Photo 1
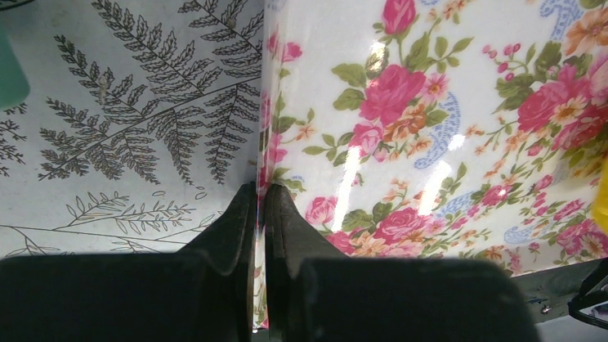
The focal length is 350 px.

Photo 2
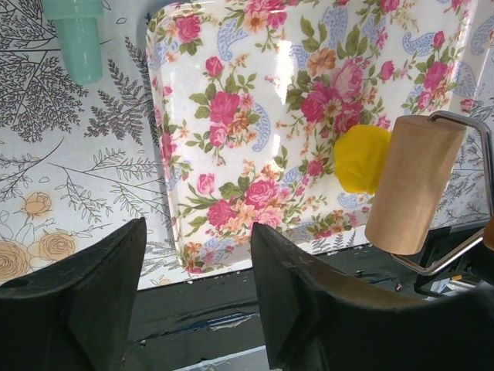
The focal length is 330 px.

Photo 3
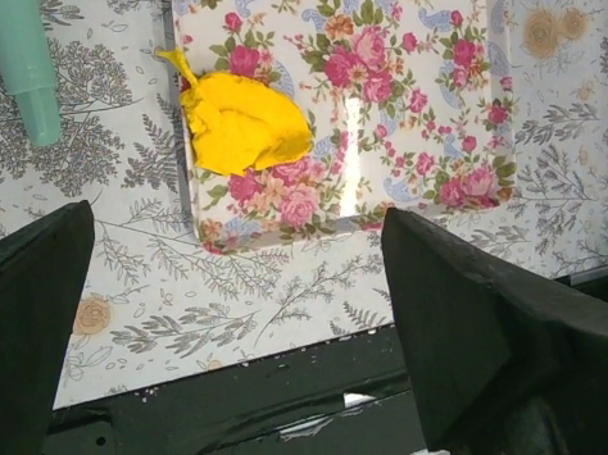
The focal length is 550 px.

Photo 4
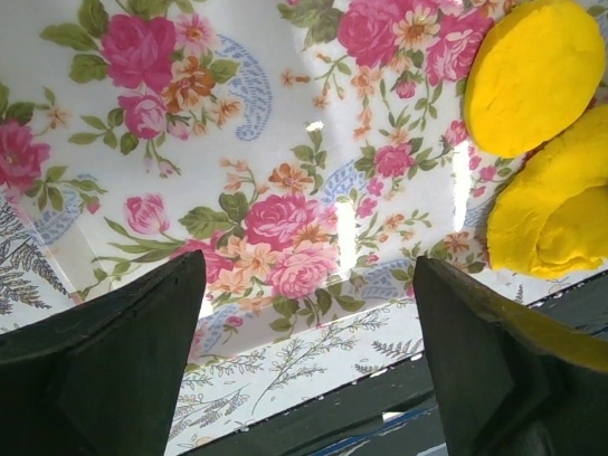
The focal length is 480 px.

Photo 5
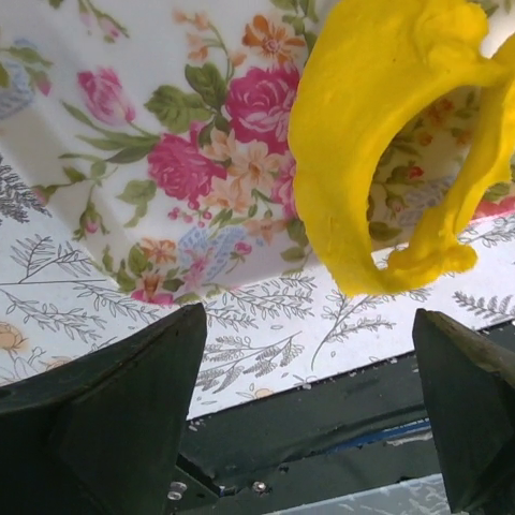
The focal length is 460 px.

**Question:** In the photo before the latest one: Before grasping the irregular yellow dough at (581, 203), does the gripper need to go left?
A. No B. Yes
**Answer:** A

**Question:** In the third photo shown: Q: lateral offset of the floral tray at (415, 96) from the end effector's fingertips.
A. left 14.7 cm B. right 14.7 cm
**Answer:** B

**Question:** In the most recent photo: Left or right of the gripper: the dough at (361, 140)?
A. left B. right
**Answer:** B

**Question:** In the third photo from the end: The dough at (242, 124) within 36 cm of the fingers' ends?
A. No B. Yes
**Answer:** B

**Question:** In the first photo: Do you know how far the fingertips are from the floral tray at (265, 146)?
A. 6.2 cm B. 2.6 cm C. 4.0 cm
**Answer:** B

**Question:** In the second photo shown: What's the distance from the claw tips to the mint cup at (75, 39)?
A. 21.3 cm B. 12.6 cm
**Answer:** B

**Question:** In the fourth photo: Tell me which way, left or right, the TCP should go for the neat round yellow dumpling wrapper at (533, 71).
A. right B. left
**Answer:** A

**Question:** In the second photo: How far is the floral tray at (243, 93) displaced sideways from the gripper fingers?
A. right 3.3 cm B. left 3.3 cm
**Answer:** A

